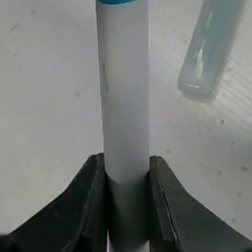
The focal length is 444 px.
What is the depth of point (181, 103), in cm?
30.1
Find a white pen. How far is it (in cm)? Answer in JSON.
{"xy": [123, 79], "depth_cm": 10.4}
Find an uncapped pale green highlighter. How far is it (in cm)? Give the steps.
Pixel: (213, 27)
Edge pixels: (196, 22), (234, 34)
Span in pixels = sqrt((234 - 196)**2 + (34 - 22)**2) = 40 px
Physical span ~ 2.7 cm
Distance from the camera = focal length * physical span / span in pixels = 444 * 2.7 / 40 = 30.0 cm
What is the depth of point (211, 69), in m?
0.29
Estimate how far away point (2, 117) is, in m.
0.36
